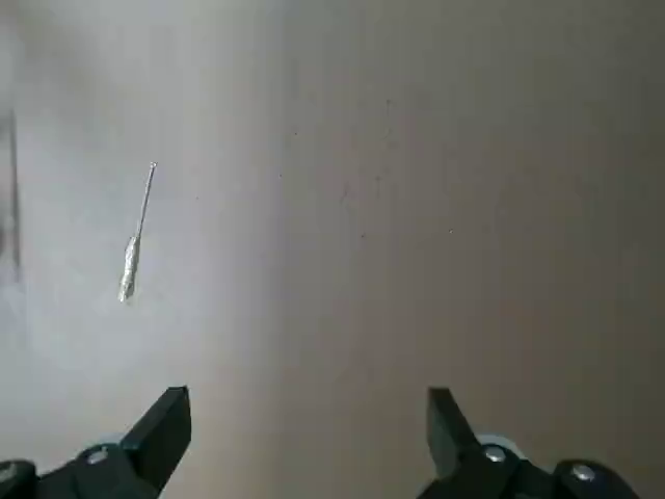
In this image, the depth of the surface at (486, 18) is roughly 47.6cm.
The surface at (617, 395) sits 52.8cm from the camera.
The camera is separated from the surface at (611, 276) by 50.7cm.
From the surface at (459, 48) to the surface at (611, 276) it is 34.3cm.
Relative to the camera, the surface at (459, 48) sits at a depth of 48.3cm.
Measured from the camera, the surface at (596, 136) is 48.6cm away.
